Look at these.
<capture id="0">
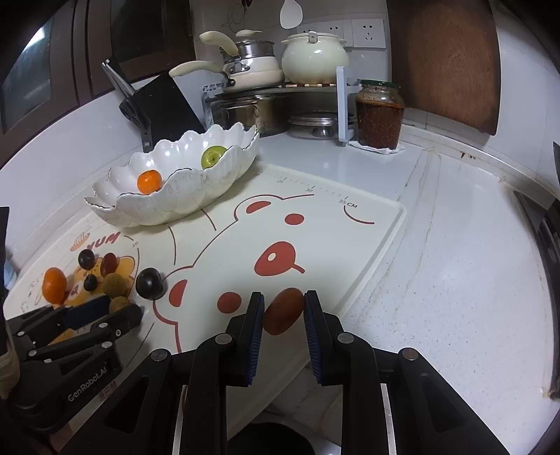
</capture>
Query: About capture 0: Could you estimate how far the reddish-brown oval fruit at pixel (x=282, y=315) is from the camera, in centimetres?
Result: 11.3 cm.
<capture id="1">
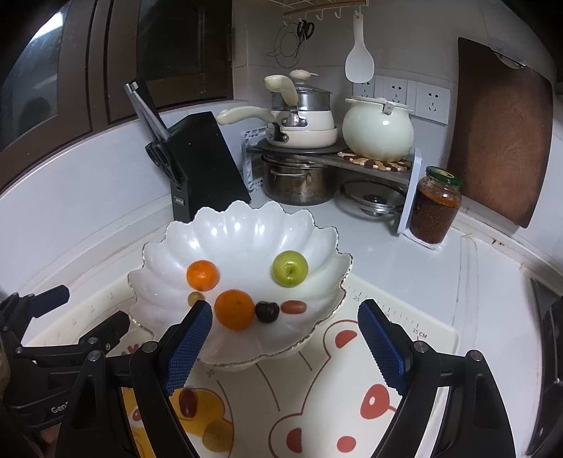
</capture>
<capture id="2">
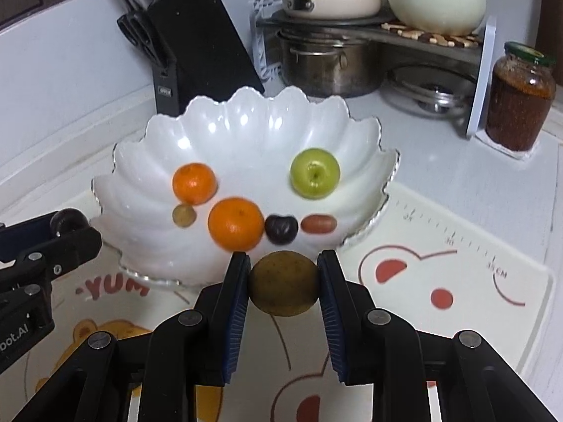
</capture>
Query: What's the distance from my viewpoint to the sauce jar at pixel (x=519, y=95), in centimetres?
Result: 30.8 cm.
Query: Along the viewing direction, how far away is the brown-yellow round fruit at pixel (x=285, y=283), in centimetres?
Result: 10.3 cm.
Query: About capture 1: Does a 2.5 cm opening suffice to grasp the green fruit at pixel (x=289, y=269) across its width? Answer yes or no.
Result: No.
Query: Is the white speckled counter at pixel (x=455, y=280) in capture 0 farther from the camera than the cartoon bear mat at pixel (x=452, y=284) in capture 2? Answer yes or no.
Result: No.
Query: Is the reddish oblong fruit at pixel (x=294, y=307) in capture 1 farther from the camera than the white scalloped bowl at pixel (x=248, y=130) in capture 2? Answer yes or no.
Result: No.
